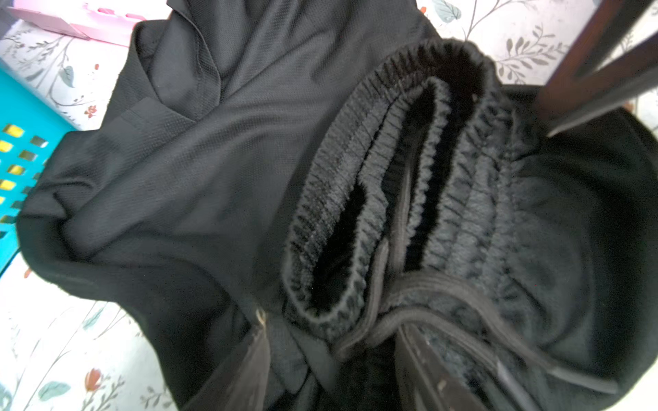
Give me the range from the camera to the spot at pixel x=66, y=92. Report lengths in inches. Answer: 8.4 inches.
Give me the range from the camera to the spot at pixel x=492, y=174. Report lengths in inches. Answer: 4.0 inches.
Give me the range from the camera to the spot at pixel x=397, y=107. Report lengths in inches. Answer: 4.9 inches.
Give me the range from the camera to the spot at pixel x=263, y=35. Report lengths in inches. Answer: 6.8 inches.
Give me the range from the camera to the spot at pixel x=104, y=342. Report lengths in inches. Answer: 5.6 inches.
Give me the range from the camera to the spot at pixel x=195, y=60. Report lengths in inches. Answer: 6.9 inches.
